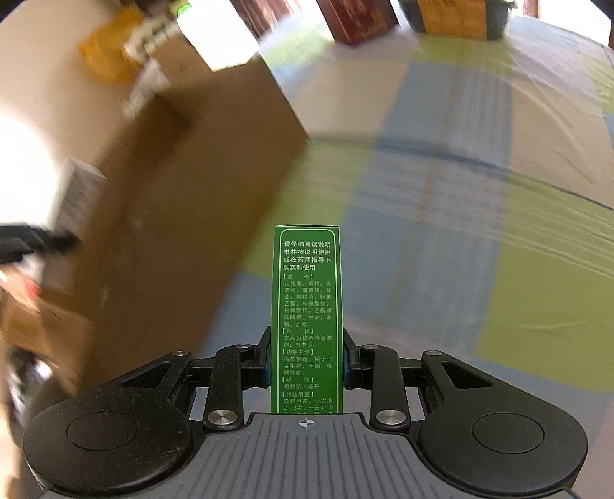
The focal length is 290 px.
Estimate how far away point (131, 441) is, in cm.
4.3
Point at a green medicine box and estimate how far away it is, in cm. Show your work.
Pixel: (306, 307)
Edge pixels: (271, 319), (342, 319)
Span in pixels = 342 - 271 = 71 px
Real span ≈ 2.7 cm
Depth = focal length × real span / span in pixels = 290 × 2.7 / 71 = 11.0 cm
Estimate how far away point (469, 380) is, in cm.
7.3
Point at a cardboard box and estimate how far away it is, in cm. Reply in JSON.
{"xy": [184, 230], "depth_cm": 21.0}
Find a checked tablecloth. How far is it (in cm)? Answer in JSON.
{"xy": [461, 192], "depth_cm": 22.2}
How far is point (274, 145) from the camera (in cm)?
26.9
